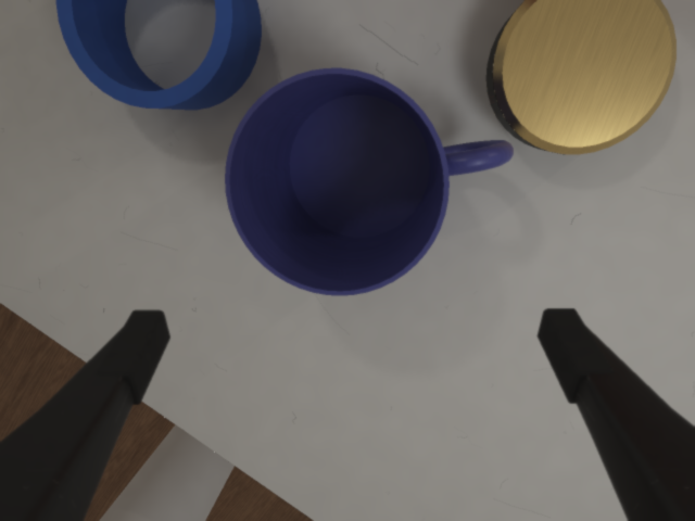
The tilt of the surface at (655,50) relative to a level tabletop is 0 degrees.
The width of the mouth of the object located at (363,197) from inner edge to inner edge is 9 cm.
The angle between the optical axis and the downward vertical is 17 degrees.
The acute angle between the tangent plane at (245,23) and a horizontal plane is 90 degrees.
